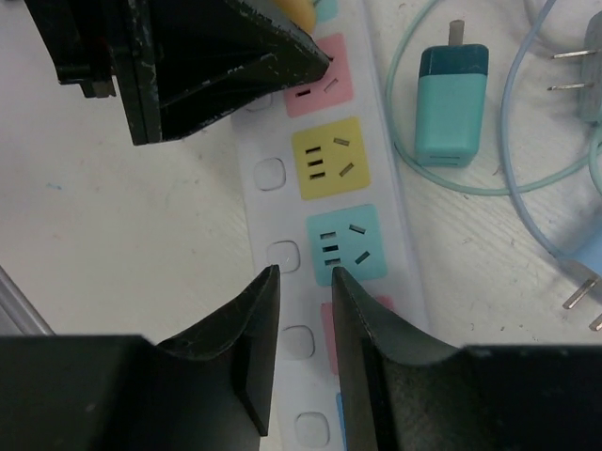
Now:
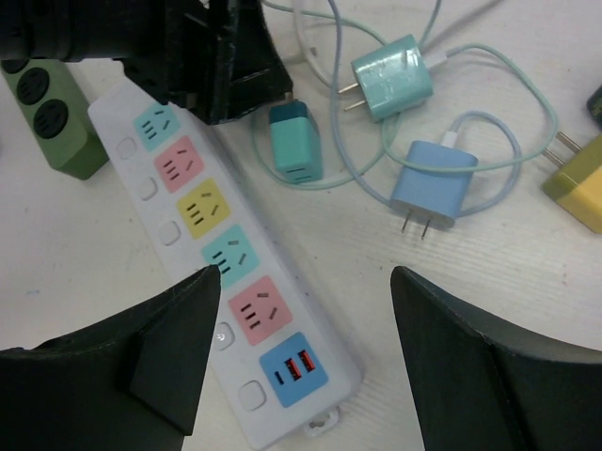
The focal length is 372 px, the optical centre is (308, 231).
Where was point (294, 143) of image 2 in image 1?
[459, 124]
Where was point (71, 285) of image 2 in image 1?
[97, 194]
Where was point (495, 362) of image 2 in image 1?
on the gripper
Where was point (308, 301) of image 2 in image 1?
hidden
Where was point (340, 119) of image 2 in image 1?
[527, 94]
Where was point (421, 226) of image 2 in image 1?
[586, 297]
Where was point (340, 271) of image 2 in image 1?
[445, 310]
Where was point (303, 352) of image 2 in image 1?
hidden
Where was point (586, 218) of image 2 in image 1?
out of view
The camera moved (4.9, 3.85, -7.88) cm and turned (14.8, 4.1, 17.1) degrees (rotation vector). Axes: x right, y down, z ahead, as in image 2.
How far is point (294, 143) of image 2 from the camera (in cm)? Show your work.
Match in image 1: (459, 124)
Lens distortion: small
With the camera's turn undone = (459, 124) rotated by (-14.8, -4.1, -17.1) degrees = (401, 190)
Parallax in x = 401 - 294 = 107 px
Pixels from centre = 401 - 308 = 93 px
Depth = (focal length · move right - pixels from centre · move ahead) / parallax = (372 · 4.9 - 93 · (-7.88)) / 107 = (1822.8 - (-732.84)) / 107 = 2555.64 / 107 = 23.9 cm
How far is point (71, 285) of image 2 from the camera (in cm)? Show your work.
Match in image 1: (97, 194)
Lens distortion: small
With the camera's turn undone = (97, 194) rotated by (-14.8, -4.1, -17.1) degrees = (66, 363)
Parallax in y = 363 - 285 = 78 px
Pixels from centre = 363 - 231 = 132 px
Depth = (focal length · move down - pixels from centre · move ahead) / parallax = (372 · 3.85 - 132 · (-7.88)) / 78 = (1432.2 - (-1040.16)) / 78 = 2472.36 / 78 = 31.7 cm
